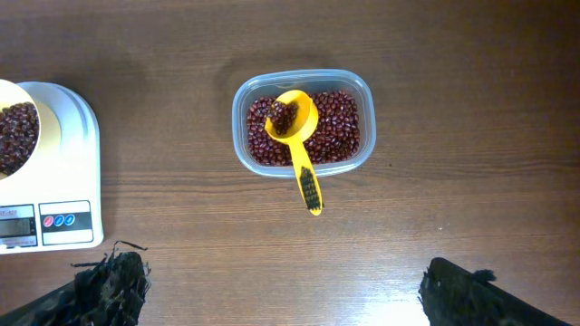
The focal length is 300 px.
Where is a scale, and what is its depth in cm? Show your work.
Pixel: (51, 191)
Opposite edges: (51, 83), (51, 250)
Size in the image = 250 - 83 = 167 px
Real size: about 21.7 cm
Depth = focal length * real size / size in the image = 300 * 21.7 / 167 = 39.0 cm
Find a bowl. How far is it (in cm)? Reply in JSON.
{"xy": [313, 81], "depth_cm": 34.6}
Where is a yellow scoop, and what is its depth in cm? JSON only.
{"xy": [303, 127], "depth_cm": 33.1}
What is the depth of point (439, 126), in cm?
40.2
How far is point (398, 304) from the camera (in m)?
0.378
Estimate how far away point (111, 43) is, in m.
0.425
